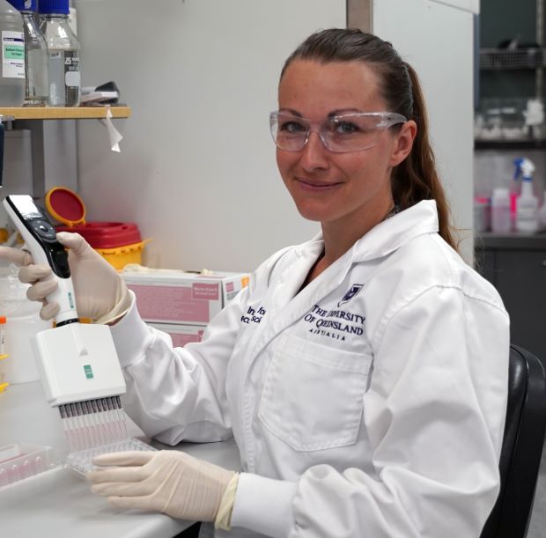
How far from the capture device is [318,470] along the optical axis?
115 cm

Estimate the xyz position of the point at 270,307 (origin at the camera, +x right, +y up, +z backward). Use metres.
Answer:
(0.00, -0.06, -1.38)

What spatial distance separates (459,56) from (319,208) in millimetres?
1260

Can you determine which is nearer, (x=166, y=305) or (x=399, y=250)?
(x=399, y=250)

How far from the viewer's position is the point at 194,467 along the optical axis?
46.4 inches

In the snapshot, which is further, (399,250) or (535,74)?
(535,74)

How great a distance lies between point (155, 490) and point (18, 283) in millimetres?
739

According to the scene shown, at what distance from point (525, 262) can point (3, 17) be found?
2.50m

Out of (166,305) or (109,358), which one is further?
(166,305)

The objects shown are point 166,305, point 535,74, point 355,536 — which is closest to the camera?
point 355,536

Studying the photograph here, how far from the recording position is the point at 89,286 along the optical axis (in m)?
1.43

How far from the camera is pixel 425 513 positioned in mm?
1054

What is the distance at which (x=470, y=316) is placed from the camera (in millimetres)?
1145

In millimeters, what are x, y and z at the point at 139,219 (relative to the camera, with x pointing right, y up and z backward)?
(-340, 126, -2162)

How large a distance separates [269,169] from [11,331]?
2.26 feet

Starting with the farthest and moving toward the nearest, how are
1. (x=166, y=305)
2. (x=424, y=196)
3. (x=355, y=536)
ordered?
(x=166, y=305) > (x=424, y=196) > (x=355, y=536)

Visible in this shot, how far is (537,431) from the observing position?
1.28 meters

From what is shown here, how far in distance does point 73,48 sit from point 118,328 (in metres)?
0.75

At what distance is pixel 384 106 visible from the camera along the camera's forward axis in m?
1.28

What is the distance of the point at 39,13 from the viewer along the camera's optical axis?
1.83 metres

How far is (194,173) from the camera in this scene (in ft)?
6.81

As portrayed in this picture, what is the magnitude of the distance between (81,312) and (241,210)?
0.69m

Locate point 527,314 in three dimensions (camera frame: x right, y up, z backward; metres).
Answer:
(1.07, -0.19, -3.58)
